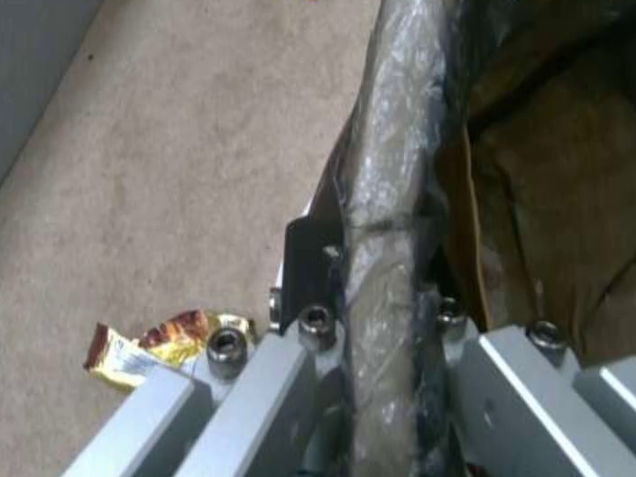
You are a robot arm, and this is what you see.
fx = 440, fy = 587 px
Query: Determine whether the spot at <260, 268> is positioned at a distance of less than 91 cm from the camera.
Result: Yes.
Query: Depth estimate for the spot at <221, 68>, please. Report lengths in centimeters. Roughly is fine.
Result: 70 cm.
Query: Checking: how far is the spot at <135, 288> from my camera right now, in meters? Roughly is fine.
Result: 0.53 m.
